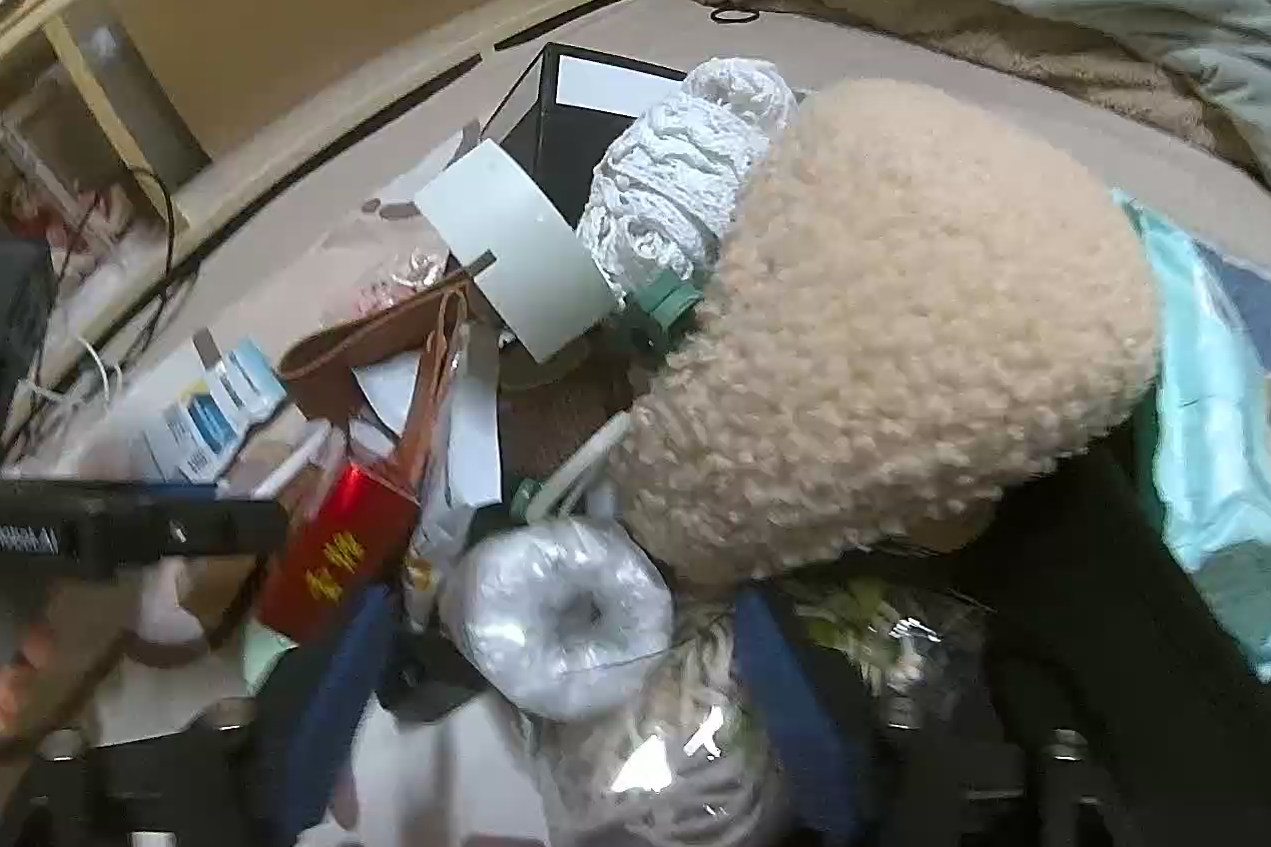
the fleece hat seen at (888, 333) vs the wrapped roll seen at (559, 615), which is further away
The wrapped roll

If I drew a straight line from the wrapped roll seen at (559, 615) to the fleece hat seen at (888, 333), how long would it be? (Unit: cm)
8.0 cm

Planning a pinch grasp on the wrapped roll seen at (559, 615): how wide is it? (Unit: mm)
41 mm

